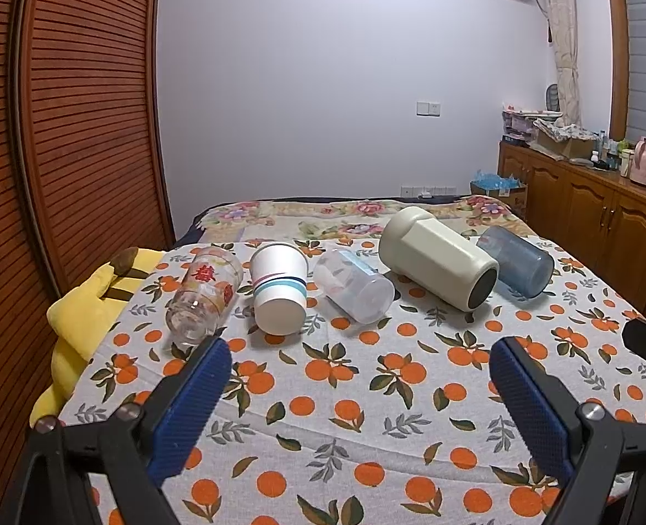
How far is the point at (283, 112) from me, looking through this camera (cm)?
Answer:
Roughly 203.3 cm.
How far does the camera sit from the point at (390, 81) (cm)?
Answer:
Depth: 195.1 cm.
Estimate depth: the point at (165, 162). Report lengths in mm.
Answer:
Its depth is about 2143 mm.
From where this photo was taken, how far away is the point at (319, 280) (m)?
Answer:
Approximately 0.378 m.
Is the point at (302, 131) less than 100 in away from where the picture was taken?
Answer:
Yep.
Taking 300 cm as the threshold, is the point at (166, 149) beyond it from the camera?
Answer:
Nope.
